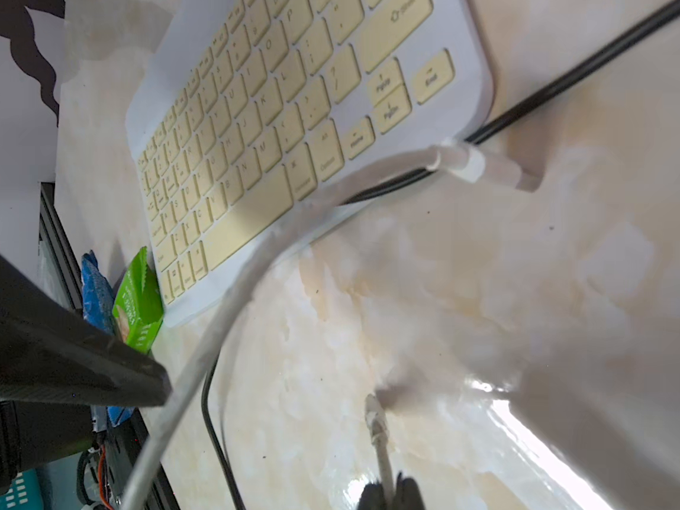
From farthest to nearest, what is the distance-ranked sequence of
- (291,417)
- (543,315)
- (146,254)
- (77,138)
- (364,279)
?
1. (77,138)
2. (146,254)
3. (291,417)
4. (364,279)
5. (543,315)

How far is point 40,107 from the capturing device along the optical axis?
0.534 meters

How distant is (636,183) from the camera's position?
0.284ft

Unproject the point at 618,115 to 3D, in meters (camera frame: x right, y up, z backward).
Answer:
(0.066, 0.031, -0.089)

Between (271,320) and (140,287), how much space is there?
0.135 m

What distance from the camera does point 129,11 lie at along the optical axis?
308mm

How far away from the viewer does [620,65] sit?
89mm

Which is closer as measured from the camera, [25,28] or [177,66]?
[177,66]

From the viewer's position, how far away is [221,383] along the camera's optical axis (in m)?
0.236

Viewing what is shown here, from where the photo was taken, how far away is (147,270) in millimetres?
288

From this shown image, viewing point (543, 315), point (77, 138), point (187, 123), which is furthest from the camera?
point (77, 138)

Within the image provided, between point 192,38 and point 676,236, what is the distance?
0.240 meters

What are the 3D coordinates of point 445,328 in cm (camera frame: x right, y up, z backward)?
(3.5, -2.2, -12.6)

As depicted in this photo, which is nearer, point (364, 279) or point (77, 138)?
point (364, 279)

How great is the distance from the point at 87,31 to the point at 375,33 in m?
0.349

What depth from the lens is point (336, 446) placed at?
0.544 feet

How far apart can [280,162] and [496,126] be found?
0.327ft

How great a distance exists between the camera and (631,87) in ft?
0.286

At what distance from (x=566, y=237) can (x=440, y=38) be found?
0.067m

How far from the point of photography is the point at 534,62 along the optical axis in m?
0.103

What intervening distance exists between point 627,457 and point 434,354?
0.058m

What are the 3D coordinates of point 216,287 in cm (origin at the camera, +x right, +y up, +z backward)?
(-6.7, -1.8, -22.9)
